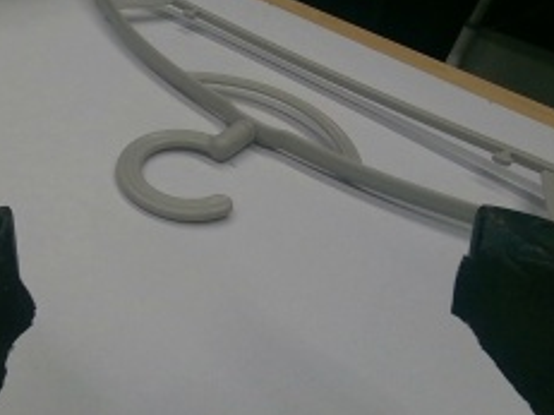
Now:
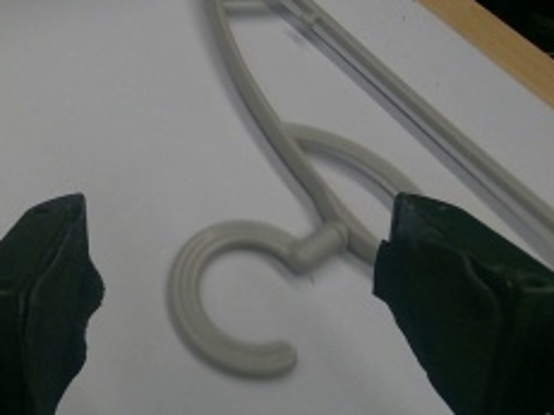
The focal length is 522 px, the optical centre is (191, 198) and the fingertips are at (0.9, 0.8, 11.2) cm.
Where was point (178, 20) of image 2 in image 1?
[85, 24]
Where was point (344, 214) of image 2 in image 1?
[248, 117]
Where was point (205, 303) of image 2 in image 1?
[148, 181]
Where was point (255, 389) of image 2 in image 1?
[203, 230]
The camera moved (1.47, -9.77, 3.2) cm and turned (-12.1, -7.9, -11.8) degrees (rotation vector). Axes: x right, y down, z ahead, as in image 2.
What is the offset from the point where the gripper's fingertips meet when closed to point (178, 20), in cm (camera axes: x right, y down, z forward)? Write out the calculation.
Match in image 1: (85, 24)
Lens distortion: small
With the camera's turn undone = (85, 24) rotated by (12.1, 7.9, 11.8) degrees = (204, -118)
Disparity in y = -118 - 20 = -138 px
Pixels from centre = -118 - 198 = -316 px
Depth = (focal length × move down - pixels from centre × move ahead) / disparity = (522 × (-9.77) - (-316) × 3.2) / (-138) = (-5099.94 - (-1011.2)) / (-138) = -4088.74 / (-138) = 29.6 cm
Right of the camera = (x - centre x) × depth / focal length = (178 - 191) × 29.6 / 522 = -0.7 cm
Down from the camera = (y - centre y) × depth / focal length = (20 - 198) × 29.6 / 522 = -10.1 cm
From the fingertips = (right, down, depth) - fingertips = (-0.7, -10.1, 29.6) - (0.9, 0.8, 11.2) = (-1.6, -10.9, 18.4) cm
Between the fingers? no
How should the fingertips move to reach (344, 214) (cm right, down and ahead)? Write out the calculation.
Match in image 1: (248, 117)
Lens distortion: small
With the camera's turn undone = (248, 117) rotated by (12.1, 7.9, 11.8) degrees = (356, 18)
Disparity in y = 18 - 214 = -196 px
Pixels from centre = 18 - 198 = -180 px
Depth = (focal length × move down - pixels from centre × move ahead) / disparity = (522 × (-9.77) - (-180) × 3.2) / (-196) = (-5099.94 - (-576)) / (-196) = -4523.94 / (-196) = 23.1 cm
Right of the camera = (x - centre x) × depth / focal length = (344 - 191) × 23.1 / 522 = 6.8 cm
Down from the camera = (y - centre y) × depth / focal length = (214 - 198) × 23.1 / 522 = 0.7 cm
From the fingertips = (right, down, depth) - fingertips = (6.8, 0.7, 23.1) - (0.9, 0.8, 11.2) = (5.9, -0.1, 11.9) cm
Between the fingers? no
